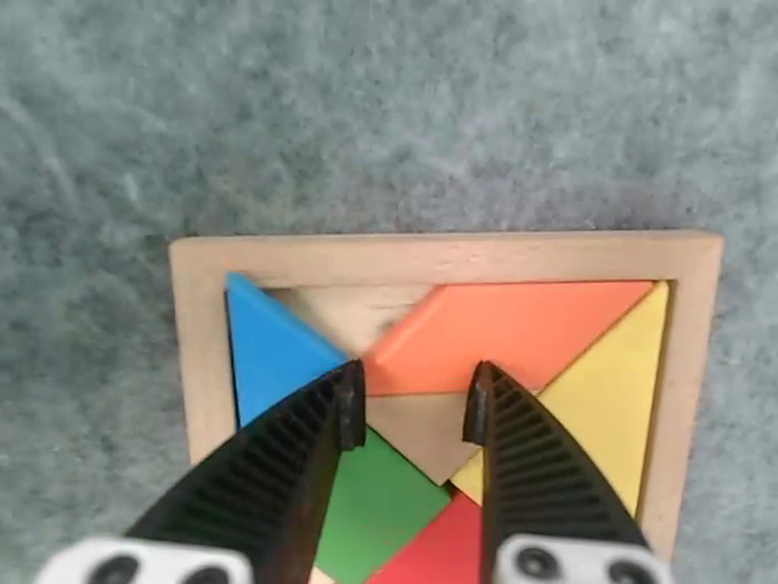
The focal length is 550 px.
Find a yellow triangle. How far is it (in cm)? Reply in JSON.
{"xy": [608, 389], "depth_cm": 13.1}
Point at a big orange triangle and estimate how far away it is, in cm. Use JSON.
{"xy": [511, 335], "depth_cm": 12.4}
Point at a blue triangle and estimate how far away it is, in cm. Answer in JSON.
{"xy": [269, 353], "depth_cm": 11.9}
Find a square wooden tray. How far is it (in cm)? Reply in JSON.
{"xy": [438, 258], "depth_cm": 11.7}
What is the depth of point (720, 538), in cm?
15.8
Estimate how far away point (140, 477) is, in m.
0.131
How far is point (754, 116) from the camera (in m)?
0.125
